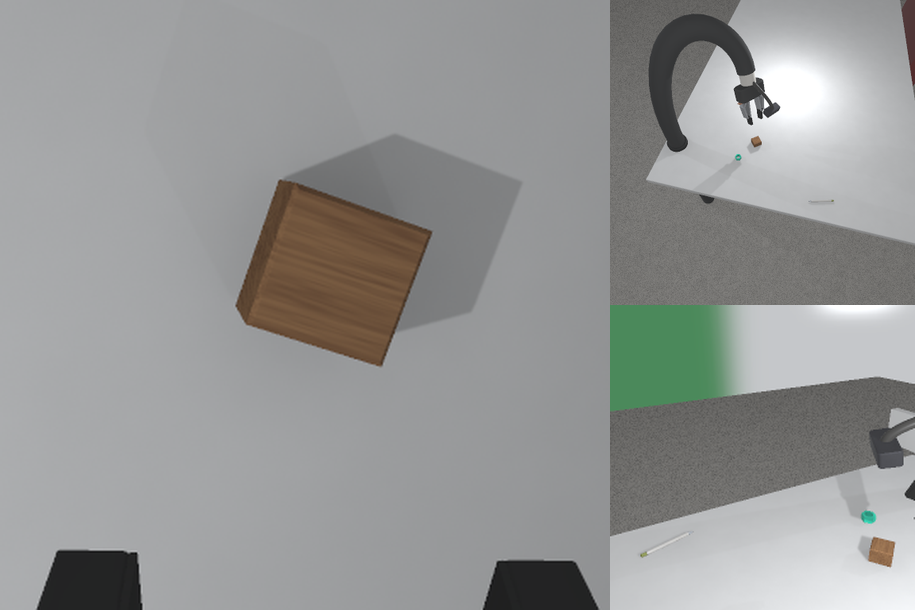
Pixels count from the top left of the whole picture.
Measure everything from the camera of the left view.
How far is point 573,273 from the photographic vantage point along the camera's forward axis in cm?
23.6

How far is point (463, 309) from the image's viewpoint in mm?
232

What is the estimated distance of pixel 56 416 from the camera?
8.43 inches

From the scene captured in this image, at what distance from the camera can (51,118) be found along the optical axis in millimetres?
199

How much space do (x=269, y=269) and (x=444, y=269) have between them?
0.06 metres

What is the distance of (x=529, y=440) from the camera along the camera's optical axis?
0.24 meters

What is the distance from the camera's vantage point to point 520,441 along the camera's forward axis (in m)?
0.24

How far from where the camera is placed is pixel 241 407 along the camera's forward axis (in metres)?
0.22

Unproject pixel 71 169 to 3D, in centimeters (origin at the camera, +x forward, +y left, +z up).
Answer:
(20.3, 6.2, 3.6)

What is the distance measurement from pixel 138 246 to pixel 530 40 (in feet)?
0.41

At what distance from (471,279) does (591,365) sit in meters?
0.05

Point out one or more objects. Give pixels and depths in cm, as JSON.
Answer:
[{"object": "block", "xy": [330, 273], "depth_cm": 19.3}]

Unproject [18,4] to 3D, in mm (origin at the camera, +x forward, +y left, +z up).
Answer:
(192, 73, 77)

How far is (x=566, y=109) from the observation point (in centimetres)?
22.6

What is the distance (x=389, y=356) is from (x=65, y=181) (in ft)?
0.34
